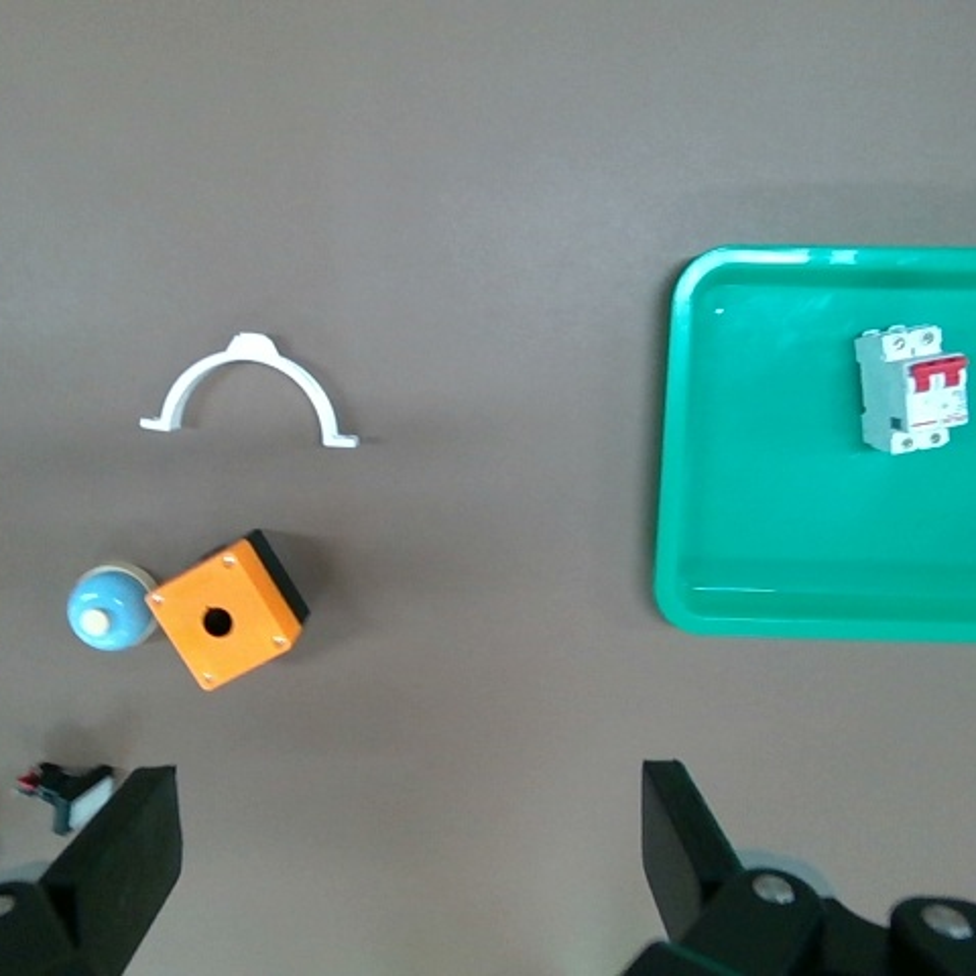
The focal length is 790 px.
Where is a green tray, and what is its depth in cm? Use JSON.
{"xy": [785, 509], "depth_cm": 55.8}
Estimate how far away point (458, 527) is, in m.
0.574
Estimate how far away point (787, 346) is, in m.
0.536
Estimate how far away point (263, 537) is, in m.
0.579
